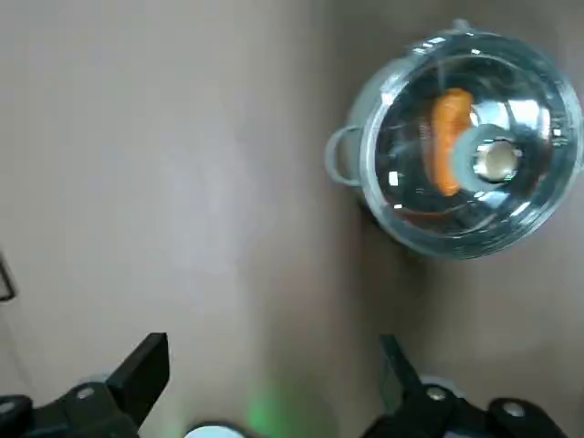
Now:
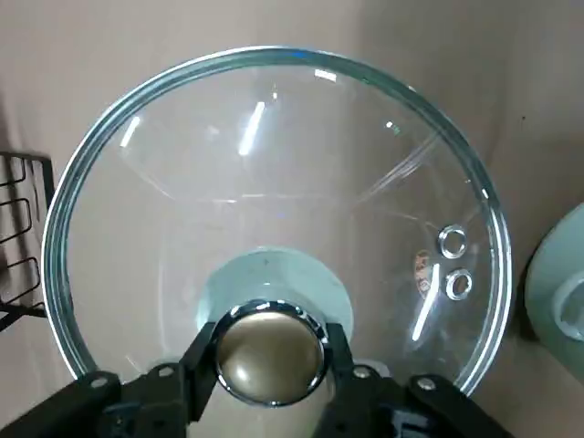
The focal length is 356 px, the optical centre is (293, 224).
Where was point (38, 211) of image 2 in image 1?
out of view
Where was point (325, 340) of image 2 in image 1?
moved
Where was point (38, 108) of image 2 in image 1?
out of view
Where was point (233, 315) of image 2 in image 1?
moved
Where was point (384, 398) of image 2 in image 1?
on the gripper
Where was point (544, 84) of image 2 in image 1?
[304, 14]
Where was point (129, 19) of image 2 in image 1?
out of view
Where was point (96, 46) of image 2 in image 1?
out of view
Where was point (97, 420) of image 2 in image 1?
on the gripper
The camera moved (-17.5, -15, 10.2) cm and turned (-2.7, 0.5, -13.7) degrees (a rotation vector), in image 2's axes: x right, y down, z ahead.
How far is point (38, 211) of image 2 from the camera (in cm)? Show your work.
In image 1: out of view, so can't triangulate
Depth by eye ≈ 45.0 cm
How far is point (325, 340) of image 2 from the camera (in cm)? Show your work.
In image 1: it moved, so can't triangulate
Depth by eye ≈ 13.5 cm
